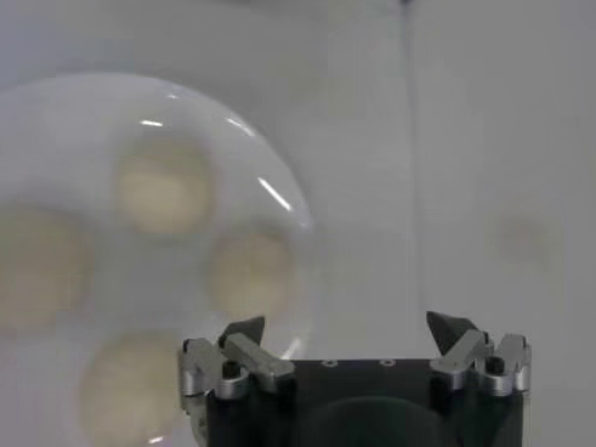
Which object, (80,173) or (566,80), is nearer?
(80,173)

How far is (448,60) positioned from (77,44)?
41.8 centimetres

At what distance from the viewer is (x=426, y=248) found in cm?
51.5

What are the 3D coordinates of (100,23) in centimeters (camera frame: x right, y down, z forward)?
(-16.6, -16.8, 35.2)

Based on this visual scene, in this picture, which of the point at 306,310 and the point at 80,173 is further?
the point at 306,310

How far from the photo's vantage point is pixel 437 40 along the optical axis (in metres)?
0.526

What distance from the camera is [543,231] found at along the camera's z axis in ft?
1.285

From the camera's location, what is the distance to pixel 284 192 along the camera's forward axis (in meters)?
0.401

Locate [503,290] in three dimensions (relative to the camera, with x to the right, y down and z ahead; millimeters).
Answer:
(226, 74, 421)

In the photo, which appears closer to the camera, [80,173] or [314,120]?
[80,173]

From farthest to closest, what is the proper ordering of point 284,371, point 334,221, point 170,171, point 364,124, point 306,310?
point 364,124, point 334,221, point 306,310, point 170,171, point 284,371

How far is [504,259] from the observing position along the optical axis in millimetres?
423

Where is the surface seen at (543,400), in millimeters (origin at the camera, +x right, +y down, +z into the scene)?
(245, 176, 374)

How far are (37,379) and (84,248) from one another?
3.78 inches

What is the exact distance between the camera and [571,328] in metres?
0.362

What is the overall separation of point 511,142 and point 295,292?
29.0cm

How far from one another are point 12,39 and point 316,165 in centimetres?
27.7

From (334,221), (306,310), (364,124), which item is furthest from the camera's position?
(364,124)

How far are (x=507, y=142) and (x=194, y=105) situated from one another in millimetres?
334

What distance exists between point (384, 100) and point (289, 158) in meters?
0.176

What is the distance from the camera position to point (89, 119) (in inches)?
12.75

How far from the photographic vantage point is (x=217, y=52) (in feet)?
1.326

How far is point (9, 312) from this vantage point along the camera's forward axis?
0.288 m
